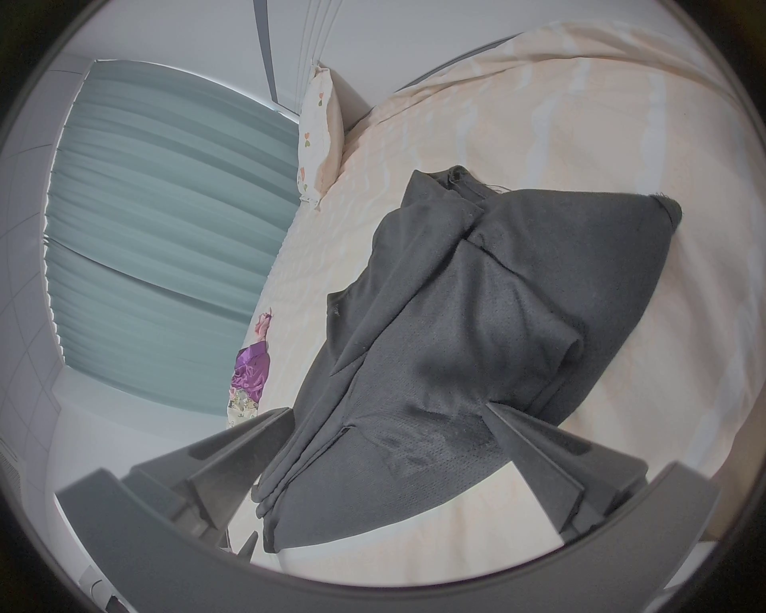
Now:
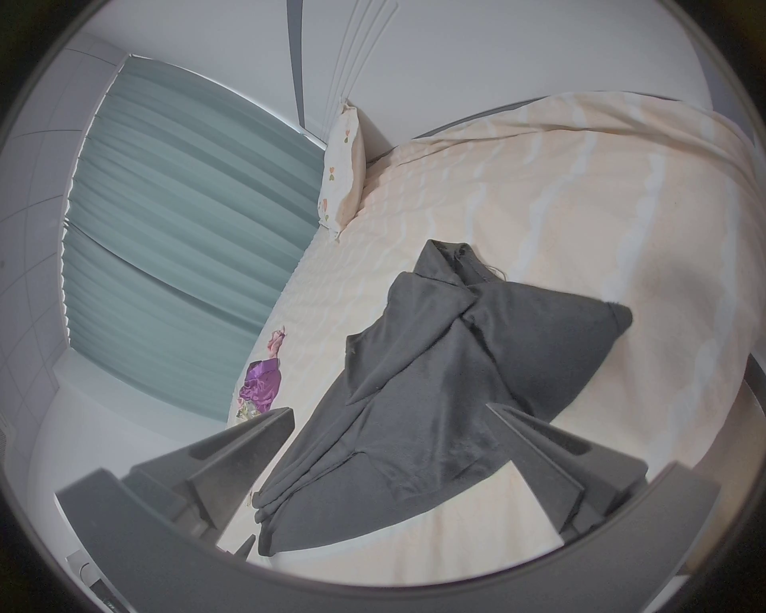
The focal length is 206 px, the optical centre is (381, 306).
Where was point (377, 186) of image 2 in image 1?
[356, 148]
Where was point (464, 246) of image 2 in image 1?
[459, 168]
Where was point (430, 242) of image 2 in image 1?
[416, 172]
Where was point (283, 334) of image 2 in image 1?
[269, 316]
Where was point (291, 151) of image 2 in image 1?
[265, 129]
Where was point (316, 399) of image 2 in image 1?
[303, 376]
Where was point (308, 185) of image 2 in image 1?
[286, 163]
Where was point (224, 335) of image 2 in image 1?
[215, 328]
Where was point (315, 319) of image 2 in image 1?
[299, 292]
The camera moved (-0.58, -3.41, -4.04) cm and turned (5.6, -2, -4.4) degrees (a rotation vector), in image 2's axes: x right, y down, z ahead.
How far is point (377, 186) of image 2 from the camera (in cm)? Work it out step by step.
Match in image 1: (356, 148)
Lens distortion: too large to triangulate
Estimated depth ≈ 59.0 cm
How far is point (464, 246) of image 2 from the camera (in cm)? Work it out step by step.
Match in image 1: (459, 168)
Lens distortion: too large to triangulate
Estimated depth ≈ 19.7 cm
